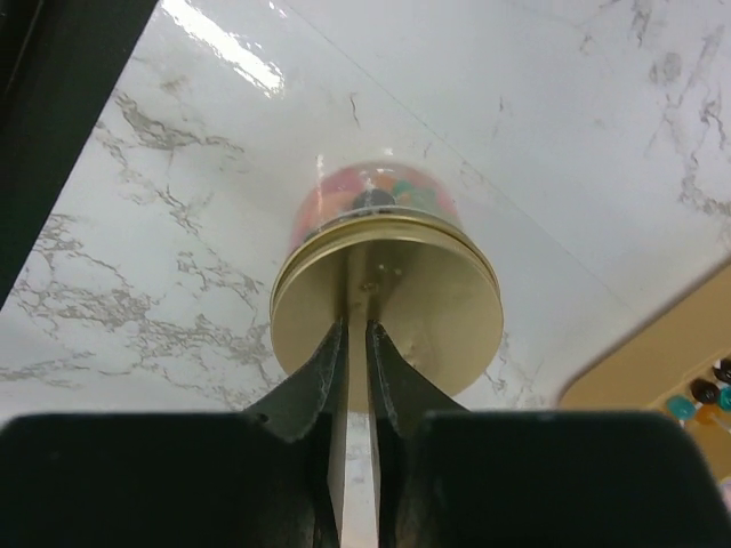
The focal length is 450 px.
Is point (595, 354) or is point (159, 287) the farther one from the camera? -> I'd go with point (595, 354).
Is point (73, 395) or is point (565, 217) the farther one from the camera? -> I'd go with point (73, 395).
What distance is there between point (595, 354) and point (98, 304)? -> About 0.280 m.
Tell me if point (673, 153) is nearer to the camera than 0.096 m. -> no
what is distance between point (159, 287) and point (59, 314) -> It comes to 0.057 m.
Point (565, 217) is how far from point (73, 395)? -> I'd say 0.291 m.
